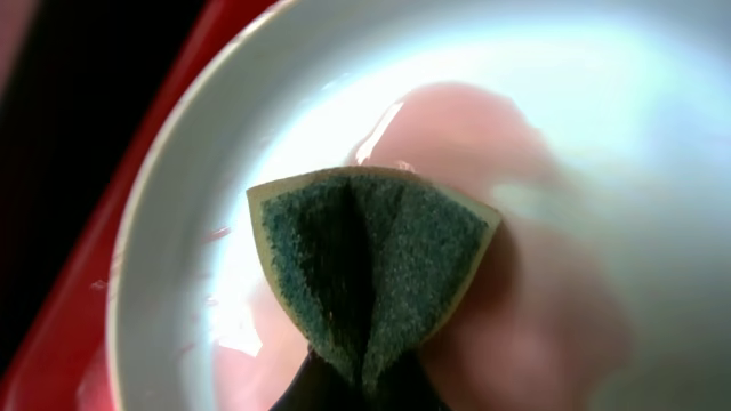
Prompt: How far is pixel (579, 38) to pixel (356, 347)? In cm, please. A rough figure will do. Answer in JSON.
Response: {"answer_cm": 8}

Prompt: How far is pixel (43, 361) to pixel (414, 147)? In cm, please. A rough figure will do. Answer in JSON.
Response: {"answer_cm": 14}

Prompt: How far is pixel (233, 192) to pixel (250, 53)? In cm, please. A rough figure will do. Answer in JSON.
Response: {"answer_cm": 4}

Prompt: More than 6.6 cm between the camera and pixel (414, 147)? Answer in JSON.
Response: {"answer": true}

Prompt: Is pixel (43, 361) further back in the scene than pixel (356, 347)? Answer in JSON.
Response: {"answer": true}

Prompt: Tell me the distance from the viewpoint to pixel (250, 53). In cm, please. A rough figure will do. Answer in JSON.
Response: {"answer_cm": 9}

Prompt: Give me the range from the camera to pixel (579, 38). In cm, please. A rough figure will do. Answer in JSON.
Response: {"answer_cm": 8}

